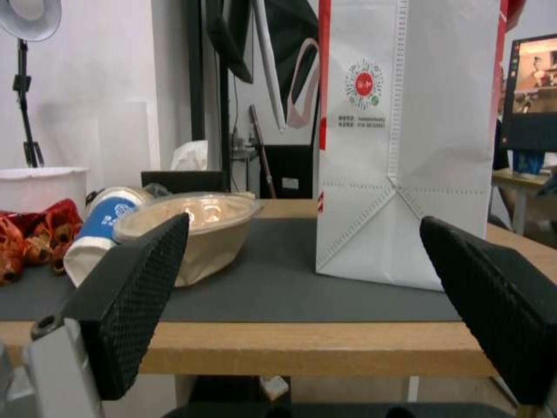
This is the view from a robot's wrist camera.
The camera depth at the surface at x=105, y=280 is 7.7 centimeters.
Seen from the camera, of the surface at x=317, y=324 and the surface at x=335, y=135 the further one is the surface at x=335, y=135.
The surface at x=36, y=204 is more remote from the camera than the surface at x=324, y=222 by 16.2 centimeters.
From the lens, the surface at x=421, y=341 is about 24.2 centimeters away.
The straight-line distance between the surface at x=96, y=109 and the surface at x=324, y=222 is 82.4 centimeters.
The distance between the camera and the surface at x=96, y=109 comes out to 84.9 centimeters.
